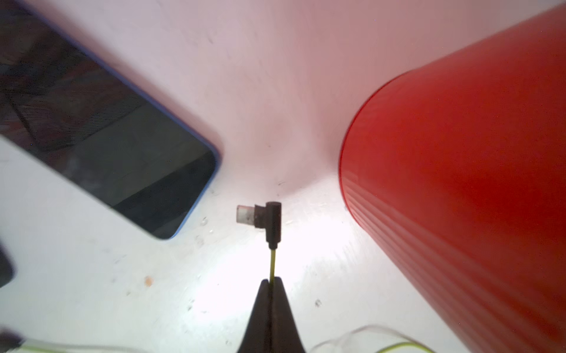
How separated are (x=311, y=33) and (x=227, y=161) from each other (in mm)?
86

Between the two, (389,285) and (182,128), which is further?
(389,285)

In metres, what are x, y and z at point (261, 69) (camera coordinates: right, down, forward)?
(-0.007, -0.059, 0.118)

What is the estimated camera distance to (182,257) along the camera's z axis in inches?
5.64

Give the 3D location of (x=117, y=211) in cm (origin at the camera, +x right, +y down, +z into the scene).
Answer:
(-10.4, 2.2, 13.2)

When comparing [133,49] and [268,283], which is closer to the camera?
[268,283]

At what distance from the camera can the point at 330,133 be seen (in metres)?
0.124

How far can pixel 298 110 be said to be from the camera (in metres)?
0.122

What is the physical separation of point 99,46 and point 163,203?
94mm

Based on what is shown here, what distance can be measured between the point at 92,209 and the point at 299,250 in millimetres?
146

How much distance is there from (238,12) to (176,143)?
7.9cm

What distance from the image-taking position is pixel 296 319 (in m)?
0.152

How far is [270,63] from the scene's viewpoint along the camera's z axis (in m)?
0.117

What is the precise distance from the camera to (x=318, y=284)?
14.6 cm

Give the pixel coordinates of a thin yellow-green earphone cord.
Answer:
(272, 262)

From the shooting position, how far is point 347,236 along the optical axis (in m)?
0.137

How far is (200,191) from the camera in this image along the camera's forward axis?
129 mm

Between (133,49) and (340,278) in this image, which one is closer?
(133,49)
